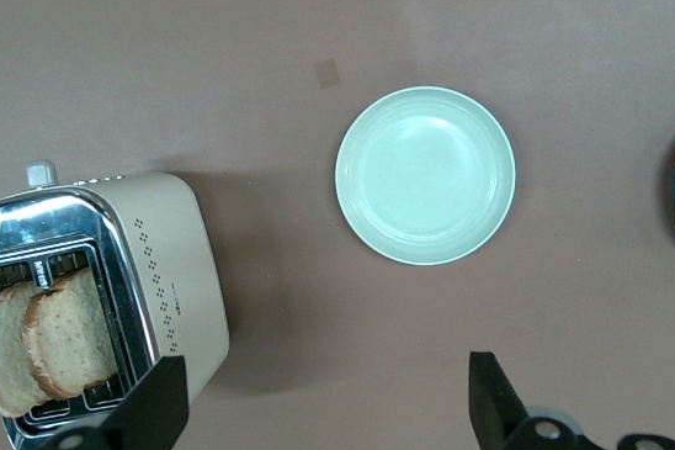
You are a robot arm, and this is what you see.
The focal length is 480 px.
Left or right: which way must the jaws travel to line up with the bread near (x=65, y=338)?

left

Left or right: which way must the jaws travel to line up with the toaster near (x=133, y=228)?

left

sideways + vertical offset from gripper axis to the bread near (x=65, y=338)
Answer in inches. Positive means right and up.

(-9.2, -3.3)

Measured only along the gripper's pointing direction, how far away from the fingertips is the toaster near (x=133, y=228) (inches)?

10.0

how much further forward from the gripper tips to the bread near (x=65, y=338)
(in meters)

0.219

